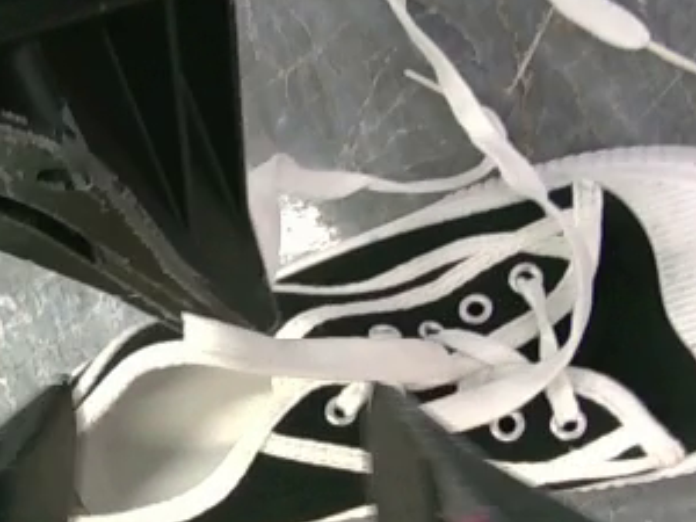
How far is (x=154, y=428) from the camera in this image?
28.2 centimetres

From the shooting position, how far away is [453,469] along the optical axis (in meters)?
0.107

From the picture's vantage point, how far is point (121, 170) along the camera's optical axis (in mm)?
158

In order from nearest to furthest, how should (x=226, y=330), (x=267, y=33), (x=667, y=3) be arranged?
(x=226, y=330) < (x=667, y=3) < (x=267, y=33)

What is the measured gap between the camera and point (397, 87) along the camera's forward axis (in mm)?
314

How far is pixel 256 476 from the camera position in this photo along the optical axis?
23.8 cm

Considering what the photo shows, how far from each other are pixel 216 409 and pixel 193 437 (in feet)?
0.045

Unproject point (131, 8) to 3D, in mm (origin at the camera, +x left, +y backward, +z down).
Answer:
(40, -164, -46)

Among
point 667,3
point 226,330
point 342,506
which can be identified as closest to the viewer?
point 226,330

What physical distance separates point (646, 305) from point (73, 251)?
152 millimetres

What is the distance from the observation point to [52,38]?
138mm

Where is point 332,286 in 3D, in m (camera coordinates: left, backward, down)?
(0.005, -0.266, 0.008)

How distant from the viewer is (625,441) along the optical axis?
0.237 metres

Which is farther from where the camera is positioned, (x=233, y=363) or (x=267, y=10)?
(x=267, y=10)

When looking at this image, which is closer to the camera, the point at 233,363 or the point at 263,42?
the point at 233,363

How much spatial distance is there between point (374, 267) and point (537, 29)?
101 millimetres

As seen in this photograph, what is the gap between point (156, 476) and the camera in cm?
28.5

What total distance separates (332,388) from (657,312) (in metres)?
0.086

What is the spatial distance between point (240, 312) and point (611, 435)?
0.345 feet

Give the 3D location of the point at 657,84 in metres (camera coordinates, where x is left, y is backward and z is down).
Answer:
(-0.094, -0.291, -0.054)

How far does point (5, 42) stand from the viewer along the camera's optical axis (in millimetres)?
120

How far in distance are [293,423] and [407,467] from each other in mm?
132

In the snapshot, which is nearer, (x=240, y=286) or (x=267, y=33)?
(x=240, y=286)
